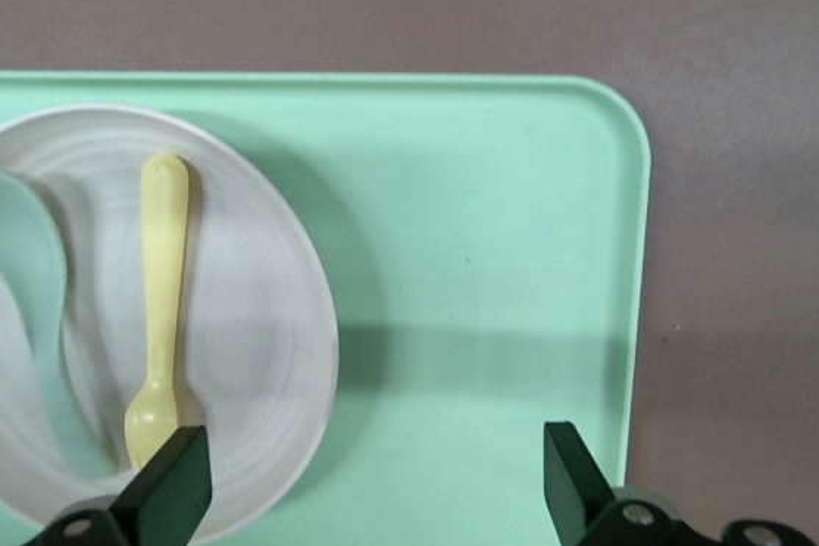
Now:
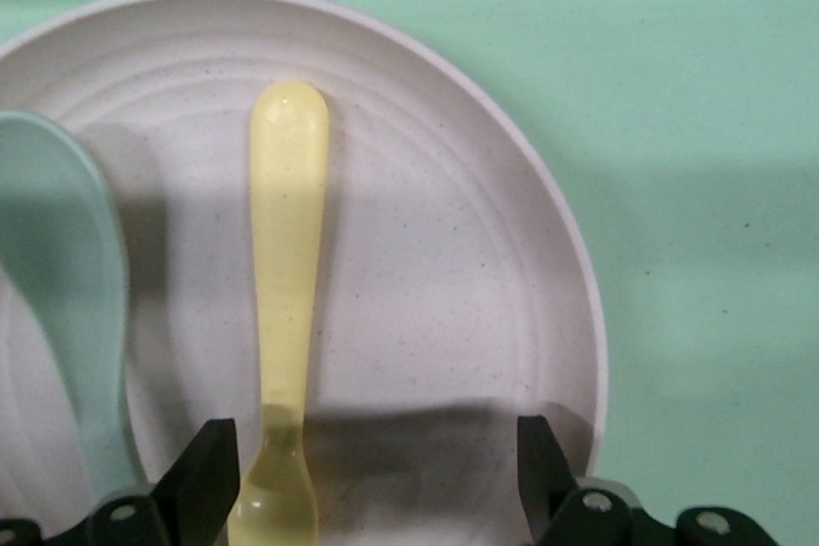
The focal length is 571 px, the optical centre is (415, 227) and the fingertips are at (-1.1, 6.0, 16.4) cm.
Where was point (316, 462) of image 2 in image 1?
[181, 385]
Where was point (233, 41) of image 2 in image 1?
[127, 129]
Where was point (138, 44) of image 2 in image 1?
[69, 129]
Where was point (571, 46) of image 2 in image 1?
[351, 134]
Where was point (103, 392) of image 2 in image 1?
[49, 341]
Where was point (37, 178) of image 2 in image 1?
[10, 213]
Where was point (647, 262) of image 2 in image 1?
[401, 281]
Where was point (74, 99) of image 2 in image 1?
[33, 159]
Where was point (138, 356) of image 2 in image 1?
[76, 317]
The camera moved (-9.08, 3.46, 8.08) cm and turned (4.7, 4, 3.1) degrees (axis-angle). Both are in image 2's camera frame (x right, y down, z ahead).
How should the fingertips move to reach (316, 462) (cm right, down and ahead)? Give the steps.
Match in image 1: (181, 385)
Lens distortion: small
With the camera's turn undone = (181, 385) rotated by (-4.7, -4, -3.1) degrees = (136, 457)
Shift in x = 136 - 316 = -180 px
Pixels from centre = 136 - 415 = -279 px
Depth = (focal length * move right - pixels from centre * move ahead) / shift = (571 * (-9.08) - (-279) * 8.08) / (-180) = (-5184.68 - (-2254.32)) / (-180) = -2930.36 / (-180) = 16.3 cm
Right of the camera = (x - centre x) * depth / focal length = (316 - 415) * 16.3 / 571 = -2.8 cm
Down from the camera = (y - centre y) * depth / focal length = (462 - 227) * 16.3 / 571 = 6.7 cm
Offset = (right, down, depth) - fingertips = (-2.8, 6.7, 16.3) - (-1.1, 6.0, 16.4) = (-1.7, 0.7, -0.1) cm
Would closing now pinch that exact spot? yes
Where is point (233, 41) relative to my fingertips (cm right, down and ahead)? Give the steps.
Match in image 1: (127, 129)
Lens distortion: small
With the camera's turn undone = (127, 129) rotated by (-4.7, -4, -3.1) degrees = (74, 191)
Shift in x = 74 - 233 = -159 px
Pixels from centre = 74 - 415 = -341 px
Depth = (focal length * move right - pixels from centre * move ahead) / shift = (571 * (-9.08) - (-341) * 8.08) / (-159) = (-5184.68 - (-2755.28)) / (-159) = -2429.4 / (-159) = 15.3 cm
Right of the camera = (x - centre x) * depth / focal length = (233 - 415) * 15.3 / 571 = -4.9 cm
Down from the camera = (y - centre y) * depth / focal length = (41 - 227) * 15.3 / 571 = -5.0 cm
Offset = (right, down, depth) - fingertips = (-4.9, -5.0, 15.3) - (-1.1, 6.0, 16.4) = (-3.8, -11.0, -1.1) cm
Would closing now pinch that exact spot? no
